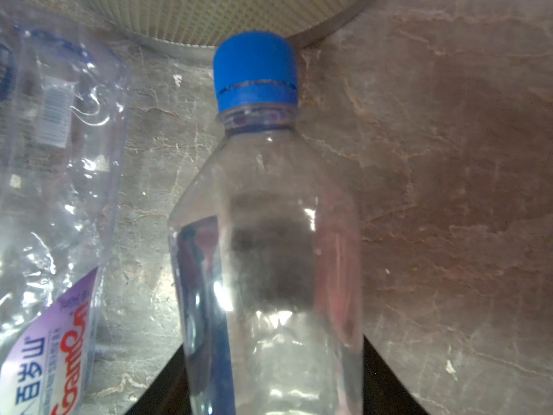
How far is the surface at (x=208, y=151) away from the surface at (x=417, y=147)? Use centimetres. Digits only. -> 10.9
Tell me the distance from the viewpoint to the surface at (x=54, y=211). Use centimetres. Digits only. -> 12.5
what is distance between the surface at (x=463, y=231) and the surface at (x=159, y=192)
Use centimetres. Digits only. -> 16.4
